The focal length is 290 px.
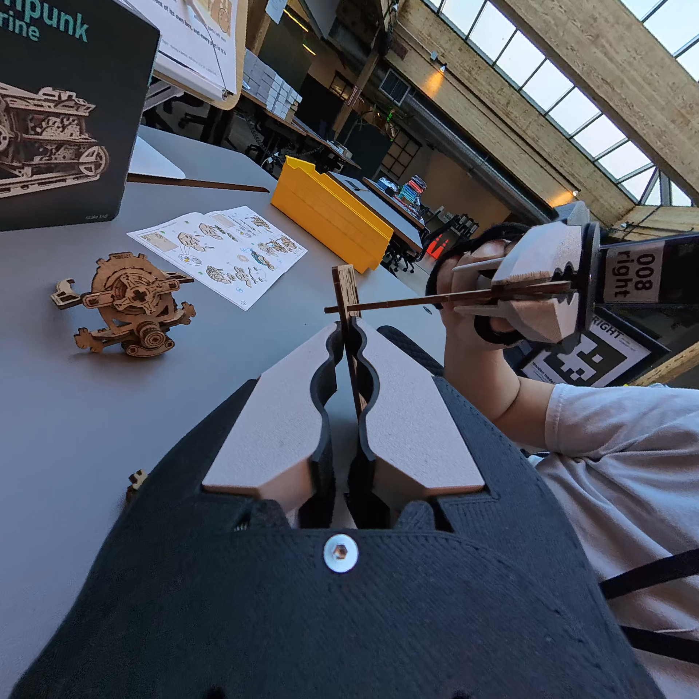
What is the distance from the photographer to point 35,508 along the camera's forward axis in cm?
13.6

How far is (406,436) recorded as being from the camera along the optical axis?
0.076 meters

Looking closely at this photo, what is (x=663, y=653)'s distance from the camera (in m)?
0.248

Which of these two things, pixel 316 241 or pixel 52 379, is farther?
pixel 316 241

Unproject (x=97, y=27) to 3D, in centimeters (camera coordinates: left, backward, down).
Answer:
(16.5, -19.1, -21.0)

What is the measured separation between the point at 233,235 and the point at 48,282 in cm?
26.0

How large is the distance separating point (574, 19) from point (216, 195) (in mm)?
4726

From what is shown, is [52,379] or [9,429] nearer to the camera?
[9,429]

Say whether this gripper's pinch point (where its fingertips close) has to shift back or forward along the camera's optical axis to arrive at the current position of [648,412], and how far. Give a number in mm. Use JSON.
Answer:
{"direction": "forward", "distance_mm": 198}

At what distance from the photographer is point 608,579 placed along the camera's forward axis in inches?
11.56

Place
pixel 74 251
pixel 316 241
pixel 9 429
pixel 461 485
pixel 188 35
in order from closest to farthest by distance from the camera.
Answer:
1. pixel 461 485
2. pixel 9 429
3. pixel 74 251
4. pixel 188 35
5. pixel 316 241

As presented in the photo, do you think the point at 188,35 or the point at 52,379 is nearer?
the point at 52,379

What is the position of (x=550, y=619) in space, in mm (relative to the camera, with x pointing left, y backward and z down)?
(-29, -43, 40)

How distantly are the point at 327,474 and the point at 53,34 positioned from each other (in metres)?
0.334

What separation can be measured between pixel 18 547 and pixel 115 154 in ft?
0.978

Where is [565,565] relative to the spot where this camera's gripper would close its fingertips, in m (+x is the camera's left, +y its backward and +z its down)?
(-0.039, 0.101, 0.052)

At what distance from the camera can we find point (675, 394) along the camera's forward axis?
350 millimetres

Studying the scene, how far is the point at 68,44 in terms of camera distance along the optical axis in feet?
0.605

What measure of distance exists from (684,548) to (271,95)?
366.4 centimetres

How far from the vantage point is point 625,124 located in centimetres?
332.2

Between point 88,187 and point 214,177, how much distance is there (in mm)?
367

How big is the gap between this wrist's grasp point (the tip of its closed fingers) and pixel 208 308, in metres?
0.209

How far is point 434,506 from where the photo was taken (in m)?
0.061

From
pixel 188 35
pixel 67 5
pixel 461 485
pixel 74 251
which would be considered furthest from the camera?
pixel 188 35

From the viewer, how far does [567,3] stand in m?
2.968

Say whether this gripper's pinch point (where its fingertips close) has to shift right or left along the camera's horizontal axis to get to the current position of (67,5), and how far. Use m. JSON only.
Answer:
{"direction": "left", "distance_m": 0.166}

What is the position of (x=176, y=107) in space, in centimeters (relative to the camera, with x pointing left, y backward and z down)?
(184.3, -311.6, -257.5)
